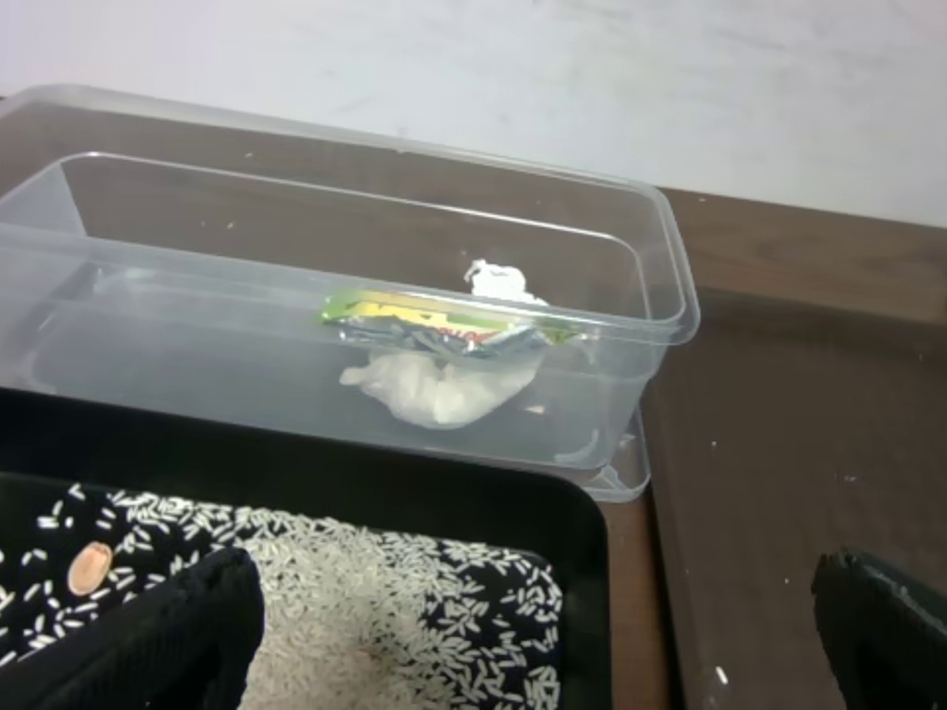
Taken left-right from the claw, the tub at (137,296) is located 15.4 cm left.
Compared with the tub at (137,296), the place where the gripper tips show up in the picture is lower.
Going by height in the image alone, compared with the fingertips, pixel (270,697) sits lower.
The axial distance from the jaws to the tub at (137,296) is 15.9 cm.
